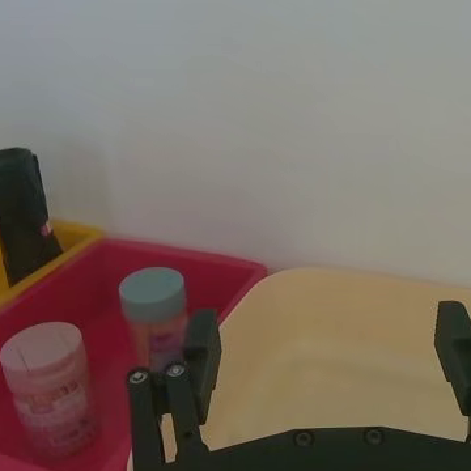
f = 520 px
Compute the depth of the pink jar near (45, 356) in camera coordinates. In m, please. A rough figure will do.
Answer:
0.32 m
